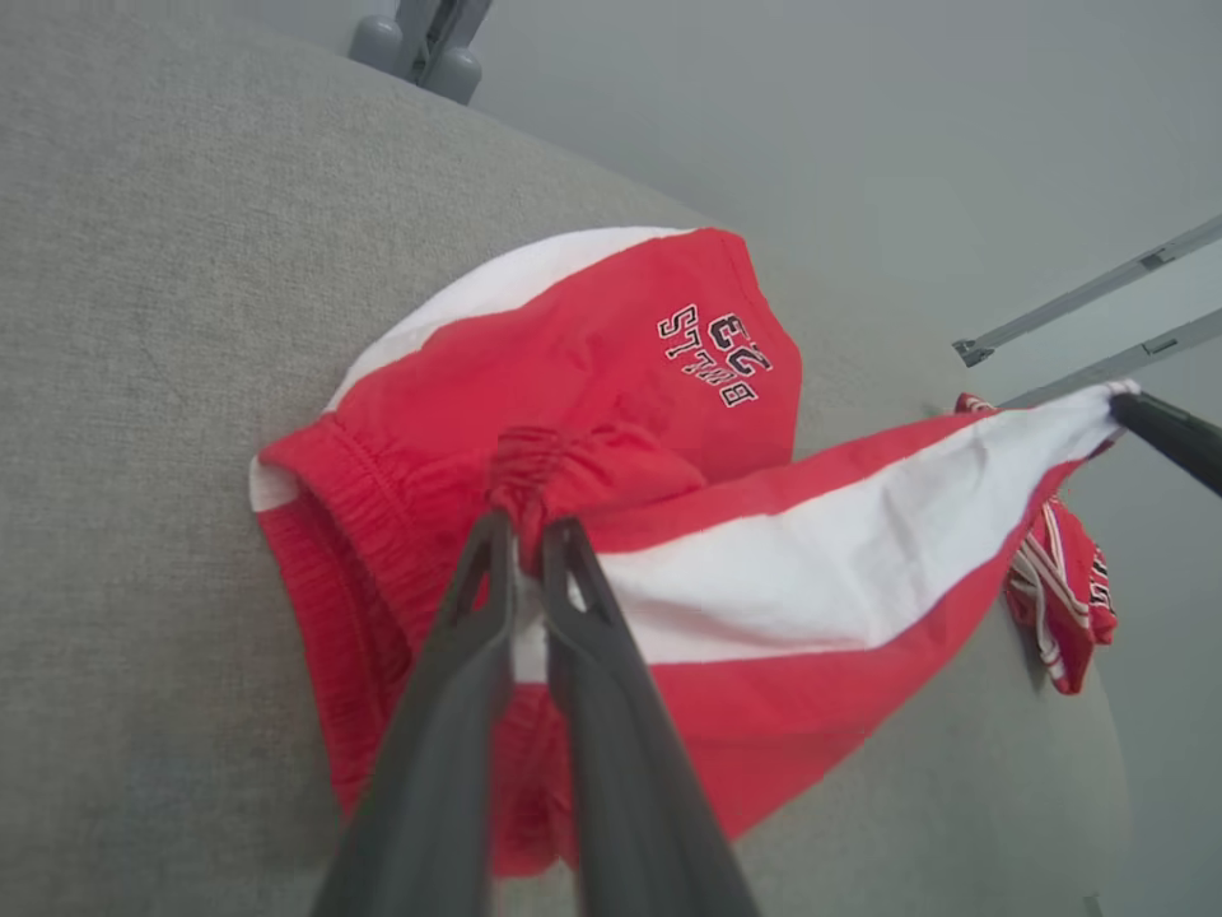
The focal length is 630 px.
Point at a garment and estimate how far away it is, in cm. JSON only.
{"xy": [1055, 590], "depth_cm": 37.5}
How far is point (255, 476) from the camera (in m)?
0.179
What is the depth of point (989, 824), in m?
0.340
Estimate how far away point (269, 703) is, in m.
0.160
